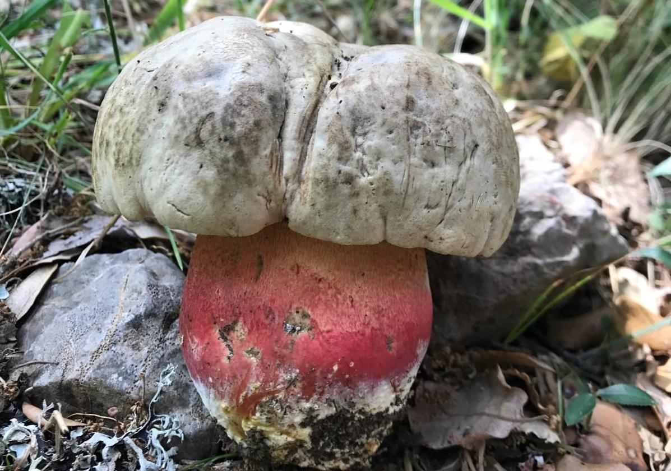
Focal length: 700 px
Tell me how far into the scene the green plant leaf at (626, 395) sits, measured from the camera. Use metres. Looks like 0.246 metres.
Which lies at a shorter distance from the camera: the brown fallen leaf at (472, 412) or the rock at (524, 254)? Going with the brown fallen leaf.
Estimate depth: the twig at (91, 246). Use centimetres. Estimated at 25.8 centimetres.
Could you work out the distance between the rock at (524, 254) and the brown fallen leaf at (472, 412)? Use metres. 0.073 metres
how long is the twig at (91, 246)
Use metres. It comes to about 0.035 metres.
